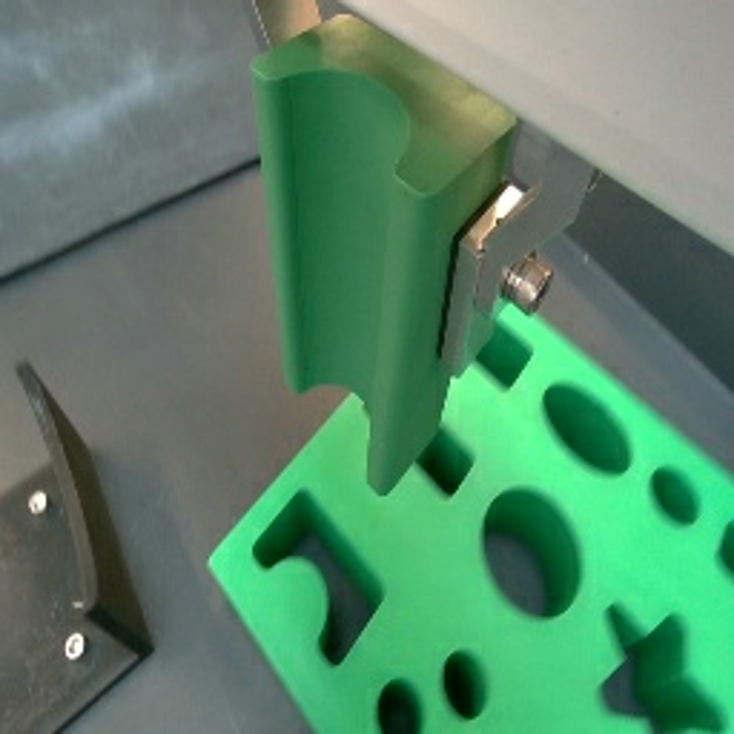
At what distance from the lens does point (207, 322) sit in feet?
1.171

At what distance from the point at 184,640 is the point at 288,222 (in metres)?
0.204

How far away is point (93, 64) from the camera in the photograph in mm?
383

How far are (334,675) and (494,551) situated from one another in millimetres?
124

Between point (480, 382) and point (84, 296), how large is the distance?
0.316m

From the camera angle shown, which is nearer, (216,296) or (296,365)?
(296,365)

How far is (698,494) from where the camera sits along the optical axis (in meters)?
0.252

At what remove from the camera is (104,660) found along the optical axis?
0.244m

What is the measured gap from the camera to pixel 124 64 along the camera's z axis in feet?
1.288

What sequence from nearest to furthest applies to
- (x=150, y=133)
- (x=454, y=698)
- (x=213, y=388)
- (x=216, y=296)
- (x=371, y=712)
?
(x=371, y=712) < (x=454, y=698) < (x=213, y=388) < (x=216, y=296) < (x=150, y=133)

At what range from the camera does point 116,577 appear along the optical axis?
0.238 metres

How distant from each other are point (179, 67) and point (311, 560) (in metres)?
0.356

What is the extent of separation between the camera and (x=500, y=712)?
7.88 inches

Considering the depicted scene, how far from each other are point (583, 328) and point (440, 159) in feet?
1.045

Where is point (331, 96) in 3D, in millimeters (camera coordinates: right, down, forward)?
(-7, -55, 120)

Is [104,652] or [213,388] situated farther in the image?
[213,388]

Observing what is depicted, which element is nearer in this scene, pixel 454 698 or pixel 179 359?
pixel 454 698

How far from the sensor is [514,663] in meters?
0.210

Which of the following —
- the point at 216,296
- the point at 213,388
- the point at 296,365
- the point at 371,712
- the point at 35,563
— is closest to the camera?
the point at 296,365

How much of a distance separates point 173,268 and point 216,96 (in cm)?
14.1

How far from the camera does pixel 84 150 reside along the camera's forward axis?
38.2 centimetres

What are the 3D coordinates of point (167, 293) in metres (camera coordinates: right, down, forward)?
(-0.158, -0.045, 0.369)

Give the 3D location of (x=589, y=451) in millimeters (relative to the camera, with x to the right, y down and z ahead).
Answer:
(155, 43, 298)
